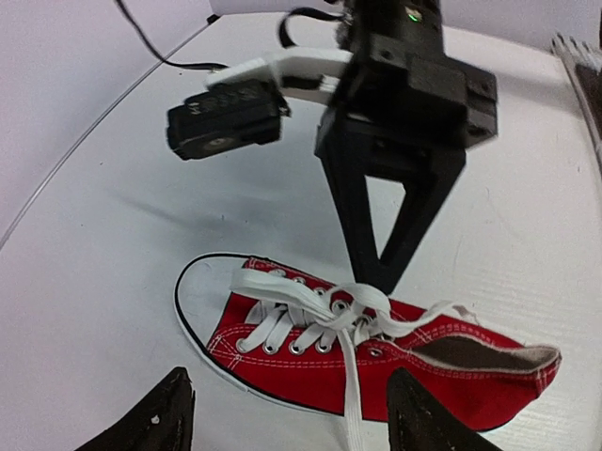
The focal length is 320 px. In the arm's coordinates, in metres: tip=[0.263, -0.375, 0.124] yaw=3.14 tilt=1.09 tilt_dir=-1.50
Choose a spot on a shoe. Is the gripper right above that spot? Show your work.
Shoe: at (321, 347)
Going straight down, the gripper lands at: (317, 400)
Gap right in the picture: about 0.004 m
Gap up in the picture: about 0.031 m
Picture right, in the arm's axes = (cos(yaw), sin(yaw)) = (cos(3.14), sin(3.14)) = (-1.000, 0.002)
Picture up, in the arm's axes = (-sin(yaw), cos(yaw)) = (-0.002, -1.000)
Move = gap right * picture right + gap up * picture up = 0.004 * (-1.000, 0.002) + 0.031 * (-0.002, -1.000) = (-0.004, -0.031) m
Target = tip + move = (0.263, -0.375) + (-0.004, -0.031) = (0.259, -0.406) m
Length of the move = sqrt((-0.004)^2 + (-0.031)^2) = 0.031 m
Lined up (within 0.02 m)? 0.031 >= 0.02, so no
